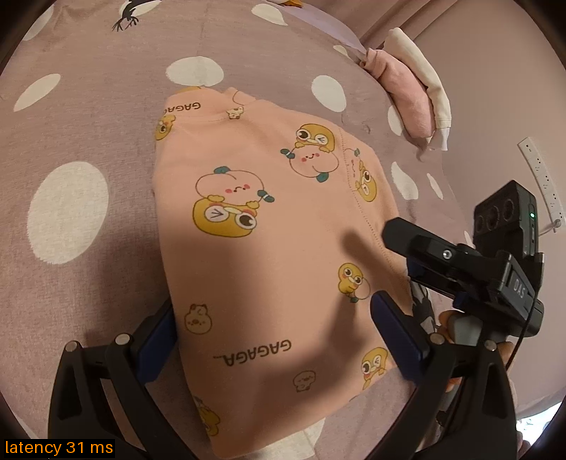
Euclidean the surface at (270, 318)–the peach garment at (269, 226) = 4.8cm.
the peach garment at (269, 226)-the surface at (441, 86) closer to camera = The peach garment at (269, 226).
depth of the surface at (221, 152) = 12.8cm.
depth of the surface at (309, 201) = 14.2cm.
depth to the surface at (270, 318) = 9.6cm.
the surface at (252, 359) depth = 8.5cm.
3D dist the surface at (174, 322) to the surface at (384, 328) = 10.0cm.
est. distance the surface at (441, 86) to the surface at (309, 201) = 44.8cm.
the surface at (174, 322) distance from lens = 8.5cm.
